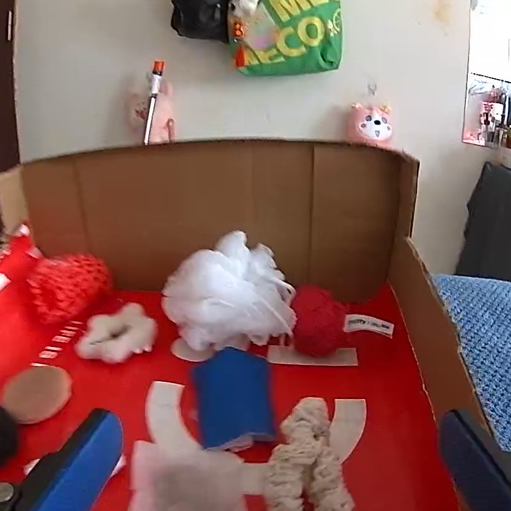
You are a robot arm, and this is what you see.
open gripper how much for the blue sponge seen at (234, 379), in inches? Probably around 1.7 in.
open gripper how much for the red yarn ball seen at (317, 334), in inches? Probably around 1.3 in.
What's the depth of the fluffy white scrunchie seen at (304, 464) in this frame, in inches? It's about 6.3 in away.
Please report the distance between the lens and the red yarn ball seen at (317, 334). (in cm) I'd estimate 25.9 cm.
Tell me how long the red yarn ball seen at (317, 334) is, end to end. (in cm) Maybe 5.1 cm.
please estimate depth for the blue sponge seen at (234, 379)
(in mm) Roughly 230 mm from the viewpoint.
